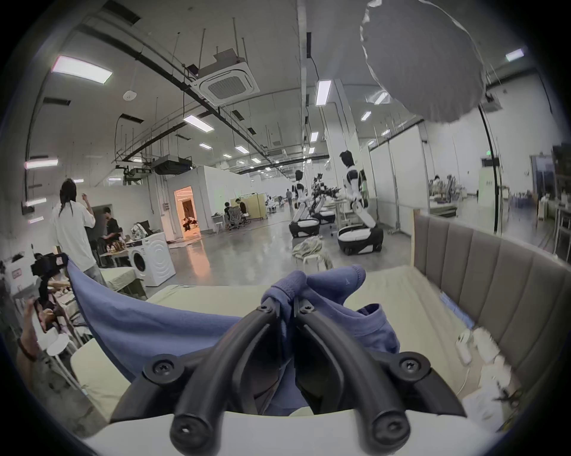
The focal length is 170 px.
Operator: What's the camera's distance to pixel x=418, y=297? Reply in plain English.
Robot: 0.62 m.
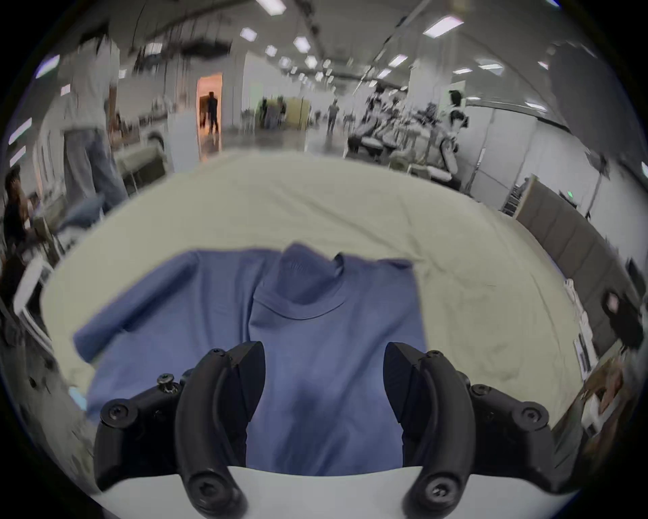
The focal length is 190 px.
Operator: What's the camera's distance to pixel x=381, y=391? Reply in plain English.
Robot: 0.15 m.
